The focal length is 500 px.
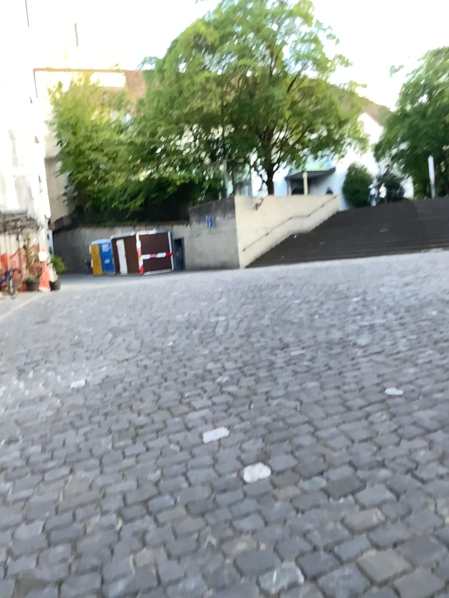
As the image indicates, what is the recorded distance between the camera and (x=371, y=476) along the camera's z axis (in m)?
2.36

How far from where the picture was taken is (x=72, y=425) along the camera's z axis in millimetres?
3625

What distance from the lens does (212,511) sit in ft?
7.42

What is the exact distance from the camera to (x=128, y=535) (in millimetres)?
2166

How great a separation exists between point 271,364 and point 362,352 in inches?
33.3

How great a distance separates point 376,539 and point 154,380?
2815 mm

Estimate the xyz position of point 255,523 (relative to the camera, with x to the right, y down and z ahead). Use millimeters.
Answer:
(135, 991, 2131)

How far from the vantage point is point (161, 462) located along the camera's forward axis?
2.81 m

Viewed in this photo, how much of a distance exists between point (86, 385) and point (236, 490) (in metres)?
2.69

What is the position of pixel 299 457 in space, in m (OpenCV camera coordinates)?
(0.40, 0.88, 2.65)

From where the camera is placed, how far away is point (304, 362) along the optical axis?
4.50 m

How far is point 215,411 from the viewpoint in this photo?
3.50 metres

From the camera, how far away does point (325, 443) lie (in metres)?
2.77

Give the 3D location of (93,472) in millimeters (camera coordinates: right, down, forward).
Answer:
(-735, 1016, 2812)

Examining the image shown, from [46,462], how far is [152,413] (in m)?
0.83

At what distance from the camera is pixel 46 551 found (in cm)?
212

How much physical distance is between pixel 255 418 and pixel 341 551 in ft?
4.68
